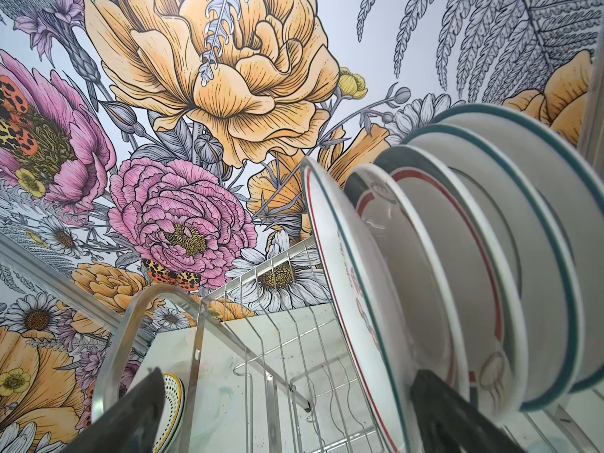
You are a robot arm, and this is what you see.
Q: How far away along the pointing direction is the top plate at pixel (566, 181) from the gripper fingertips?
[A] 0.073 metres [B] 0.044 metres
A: [B]
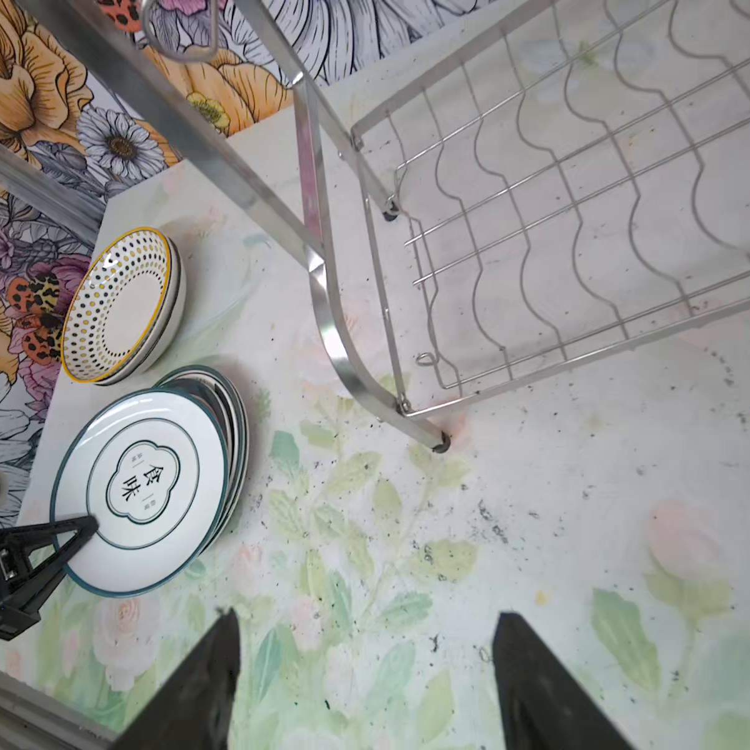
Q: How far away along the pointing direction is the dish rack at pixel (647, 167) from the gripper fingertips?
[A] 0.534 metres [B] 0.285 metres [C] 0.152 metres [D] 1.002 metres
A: [B]
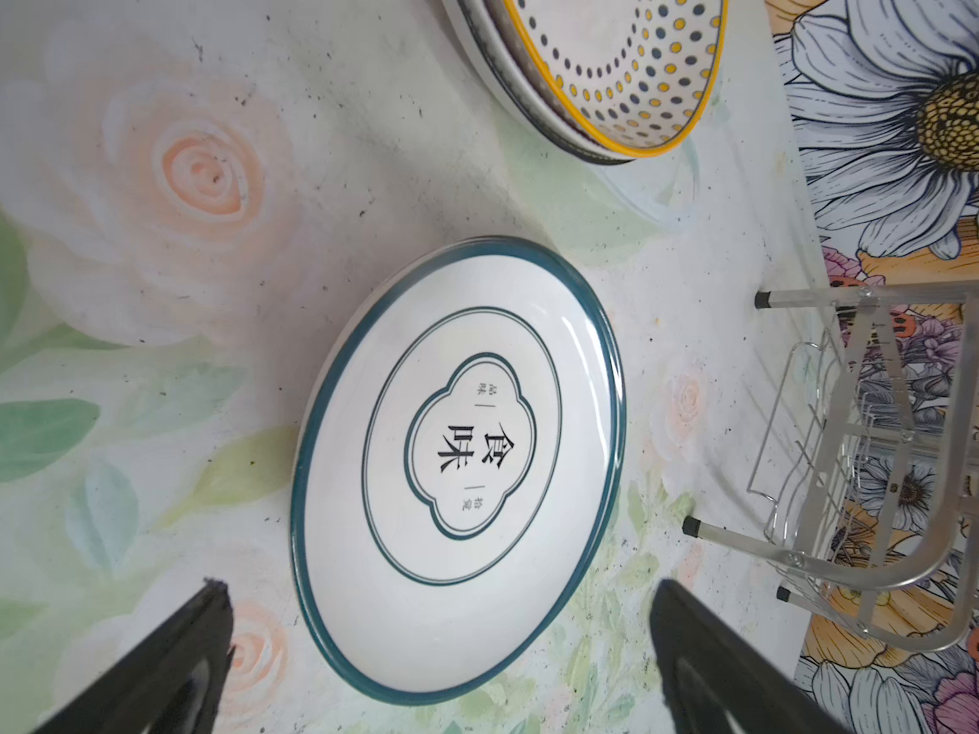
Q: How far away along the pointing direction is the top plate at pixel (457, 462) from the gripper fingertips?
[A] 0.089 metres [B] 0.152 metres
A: [A]
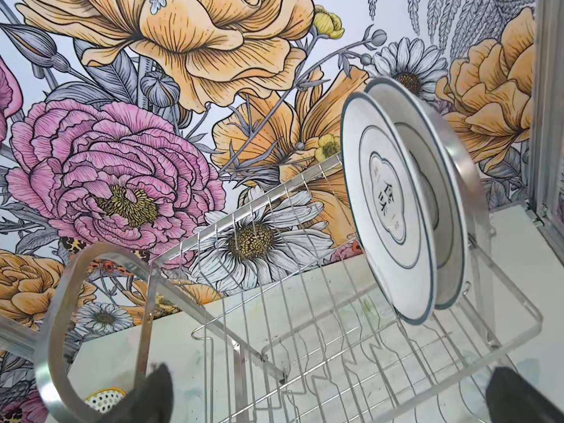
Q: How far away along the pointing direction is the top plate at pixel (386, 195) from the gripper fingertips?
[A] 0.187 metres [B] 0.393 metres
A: [A]
